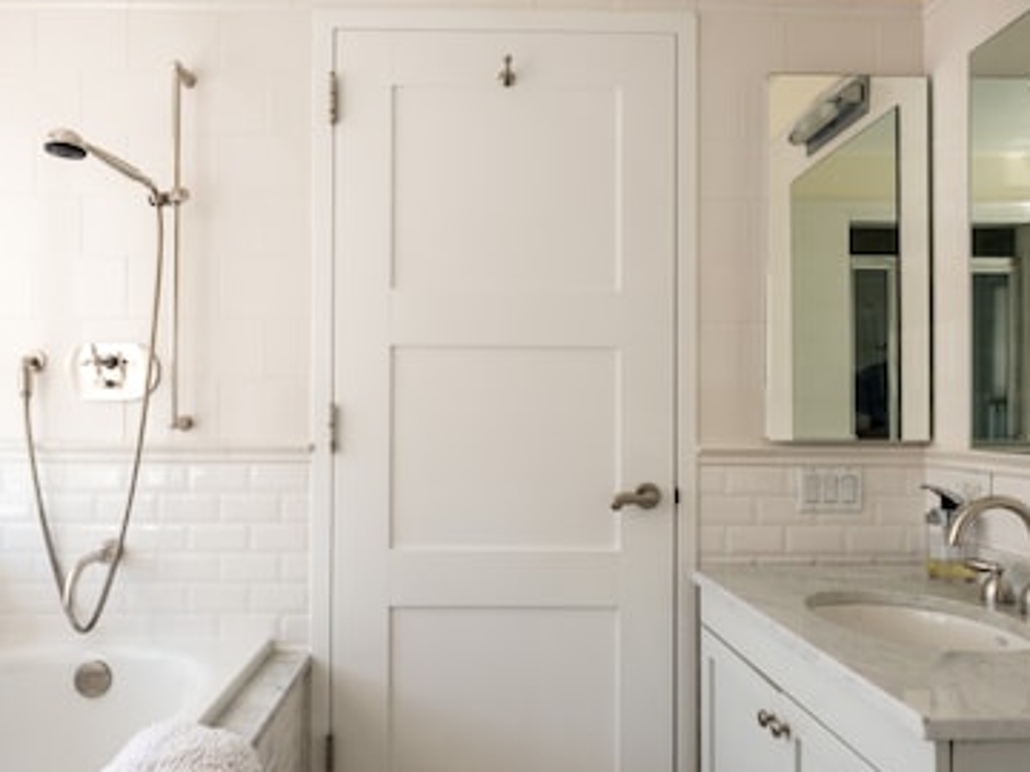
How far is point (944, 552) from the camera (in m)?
1.866
